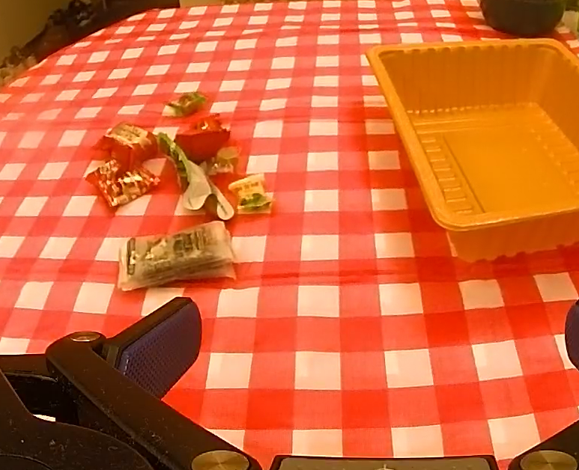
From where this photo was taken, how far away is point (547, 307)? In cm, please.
34.7 cm
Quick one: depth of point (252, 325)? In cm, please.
36.9 cm
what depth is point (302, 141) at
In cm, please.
53.0 cm
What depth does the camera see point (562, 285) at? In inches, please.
14.2 in
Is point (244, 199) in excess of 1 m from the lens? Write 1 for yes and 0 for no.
0
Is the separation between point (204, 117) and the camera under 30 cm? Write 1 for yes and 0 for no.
0
